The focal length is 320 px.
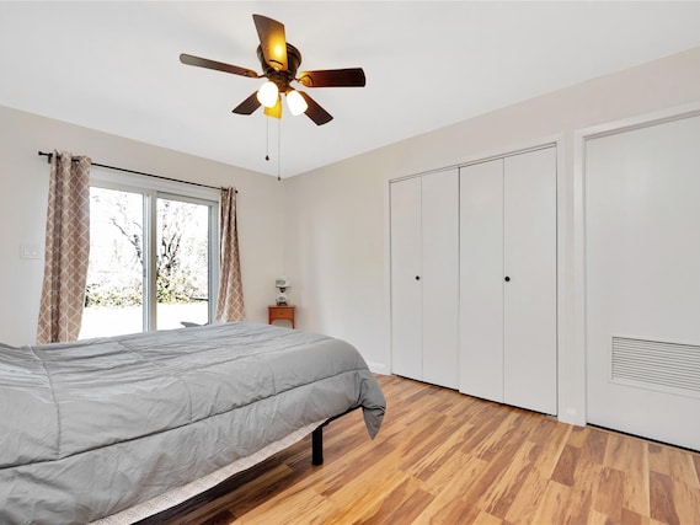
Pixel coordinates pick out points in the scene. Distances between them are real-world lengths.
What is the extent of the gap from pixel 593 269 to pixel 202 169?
13.3ft

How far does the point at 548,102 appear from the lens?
240 centimetres

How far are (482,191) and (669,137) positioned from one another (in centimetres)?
120

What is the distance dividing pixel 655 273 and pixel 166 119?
3.98 meters

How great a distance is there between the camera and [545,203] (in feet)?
7.89

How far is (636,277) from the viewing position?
2063 mm

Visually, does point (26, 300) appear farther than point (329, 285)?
No

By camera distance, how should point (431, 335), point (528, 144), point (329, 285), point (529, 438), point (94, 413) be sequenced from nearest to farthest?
1. point (94, 413)
2. point (529, 438)
3. point (528, 144)
4. point (431, 335)
5. point (329, 285)

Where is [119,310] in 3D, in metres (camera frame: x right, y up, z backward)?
(-2.34, -0.49, -3.39)

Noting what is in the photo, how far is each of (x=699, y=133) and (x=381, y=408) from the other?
2.57 m

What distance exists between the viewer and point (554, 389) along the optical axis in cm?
234

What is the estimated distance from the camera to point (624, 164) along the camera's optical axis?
212 centimetres

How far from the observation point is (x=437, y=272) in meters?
3.07

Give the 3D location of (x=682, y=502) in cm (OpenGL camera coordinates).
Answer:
(160, -115, -146)

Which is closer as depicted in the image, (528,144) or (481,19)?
(481,19)

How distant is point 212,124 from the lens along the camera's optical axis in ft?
9.90

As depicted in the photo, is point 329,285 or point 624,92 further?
point 329,285

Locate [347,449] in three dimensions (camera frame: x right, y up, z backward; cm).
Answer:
(-1, -117, -201)

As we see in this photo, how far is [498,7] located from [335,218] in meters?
2.65

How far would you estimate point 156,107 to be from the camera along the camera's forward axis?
107 inches

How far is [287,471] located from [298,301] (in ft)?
9.07

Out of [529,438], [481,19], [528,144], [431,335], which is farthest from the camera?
[431,335]

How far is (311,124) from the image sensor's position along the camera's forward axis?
2.99m
